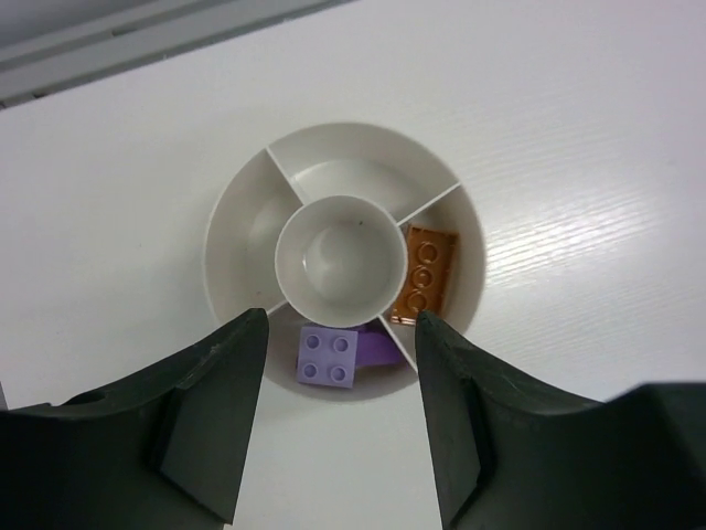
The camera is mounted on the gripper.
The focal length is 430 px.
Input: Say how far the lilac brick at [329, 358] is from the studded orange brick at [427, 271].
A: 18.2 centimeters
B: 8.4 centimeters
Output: B: 8.4 centimeters
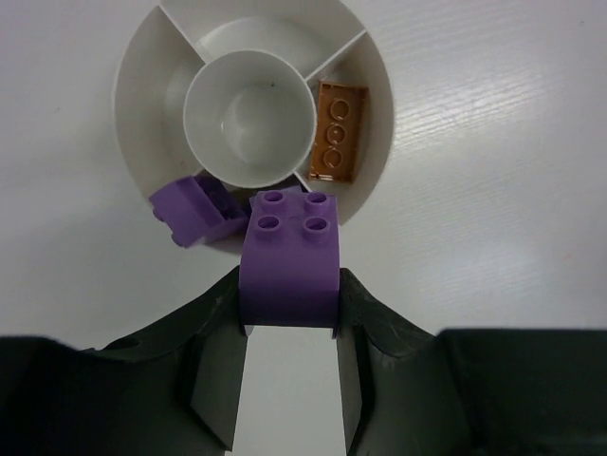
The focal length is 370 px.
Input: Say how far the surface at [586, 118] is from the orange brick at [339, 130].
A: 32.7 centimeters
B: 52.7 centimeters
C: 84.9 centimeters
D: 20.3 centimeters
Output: D: 20.3 centimeters
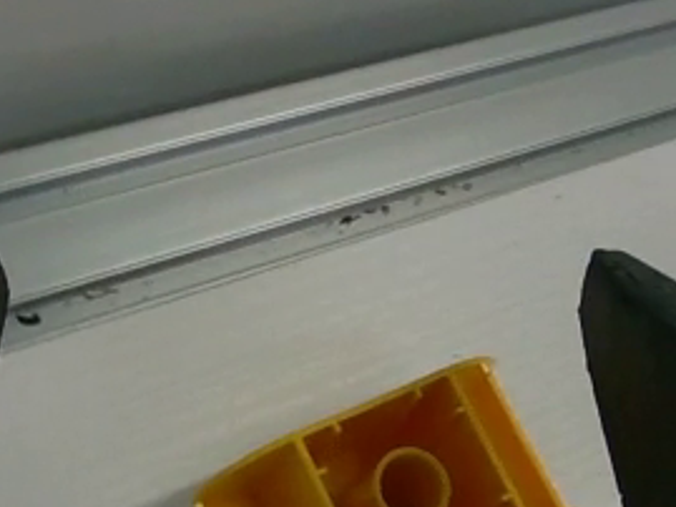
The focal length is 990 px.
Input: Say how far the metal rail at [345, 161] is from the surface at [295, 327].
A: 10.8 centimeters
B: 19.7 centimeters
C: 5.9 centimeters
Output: C: 5.9 centimeters
